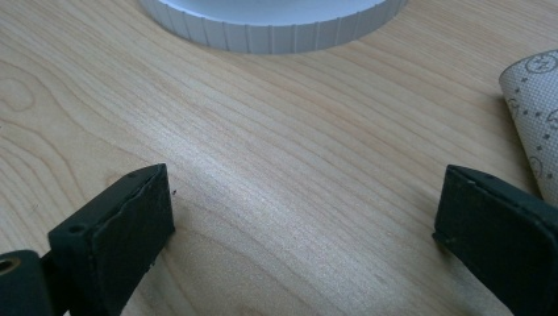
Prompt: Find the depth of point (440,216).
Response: Looks like 8.2 cm.

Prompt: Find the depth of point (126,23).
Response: Looks like 14.4 cm.

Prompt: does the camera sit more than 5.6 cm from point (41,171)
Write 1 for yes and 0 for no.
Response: 1

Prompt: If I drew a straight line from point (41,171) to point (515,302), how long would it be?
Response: My estimate is 14.9 cm.

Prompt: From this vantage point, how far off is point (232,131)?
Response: Depth: 11.4 cm.

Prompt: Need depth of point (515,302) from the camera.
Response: Close to 6.2 cm.

